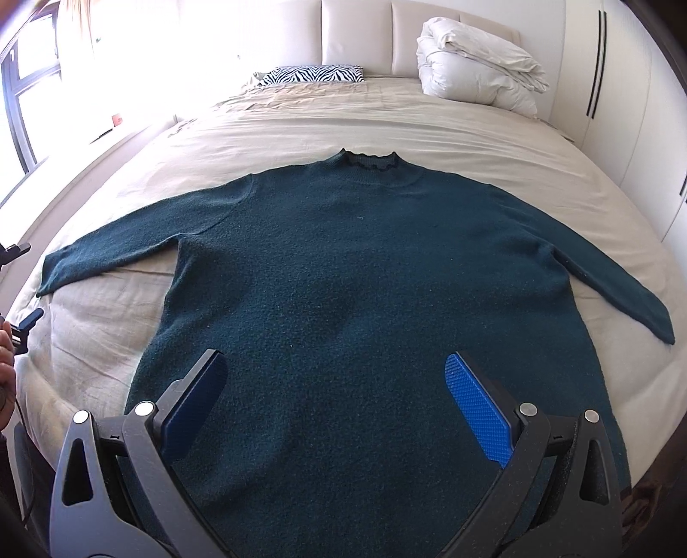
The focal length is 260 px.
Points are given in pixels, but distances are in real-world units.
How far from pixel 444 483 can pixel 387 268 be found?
0.204m

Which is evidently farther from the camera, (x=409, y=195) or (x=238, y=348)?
(x=409, y=195)

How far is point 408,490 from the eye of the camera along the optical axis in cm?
13.4

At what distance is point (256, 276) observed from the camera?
0.263 metres

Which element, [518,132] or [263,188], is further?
[518,132]

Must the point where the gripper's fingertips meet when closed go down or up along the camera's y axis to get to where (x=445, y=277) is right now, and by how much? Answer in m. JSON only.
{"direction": "up", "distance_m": 0.038}

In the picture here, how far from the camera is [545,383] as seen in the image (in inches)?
6.86

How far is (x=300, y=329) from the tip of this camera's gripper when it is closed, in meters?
0.102

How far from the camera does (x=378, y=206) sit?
1.110 feet

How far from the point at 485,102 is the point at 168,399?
4.793ft

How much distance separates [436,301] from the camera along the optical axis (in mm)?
239

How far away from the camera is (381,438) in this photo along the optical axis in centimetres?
16.2

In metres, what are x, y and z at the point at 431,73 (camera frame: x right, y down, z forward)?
(0.477, -1.031, 0.979)

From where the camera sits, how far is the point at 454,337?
21.7 centimetres

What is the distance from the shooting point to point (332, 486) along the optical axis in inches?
5.52

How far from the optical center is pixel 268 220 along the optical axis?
0.319 m

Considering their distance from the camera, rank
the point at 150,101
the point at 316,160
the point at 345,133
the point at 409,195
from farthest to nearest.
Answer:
the point at 150,101 → the point at 345,133 → the point at 316,160 → the point at 409,195

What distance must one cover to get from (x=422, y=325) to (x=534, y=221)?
282 mm

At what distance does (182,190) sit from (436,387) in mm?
471

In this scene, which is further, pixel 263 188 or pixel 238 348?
pixel 263 188

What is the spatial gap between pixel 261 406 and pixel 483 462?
0.577ft

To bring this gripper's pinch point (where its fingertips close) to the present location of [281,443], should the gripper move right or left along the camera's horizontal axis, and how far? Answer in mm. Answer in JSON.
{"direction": "left", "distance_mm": 40}

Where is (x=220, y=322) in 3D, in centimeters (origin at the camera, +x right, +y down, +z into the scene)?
(-11.0, 4.1, 23.2)

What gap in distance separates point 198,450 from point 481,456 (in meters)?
0.215

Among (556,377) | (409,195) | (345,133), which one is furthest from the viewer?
(345,133)

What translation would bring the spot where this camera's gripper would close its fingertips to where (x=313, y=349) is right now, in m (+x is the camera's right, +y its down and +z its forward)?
(-0.020, 0.022, 0.083)

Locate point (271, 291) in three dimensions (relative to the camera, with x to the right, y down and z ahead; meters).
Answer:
(-0.063, 0.013, 0.251)
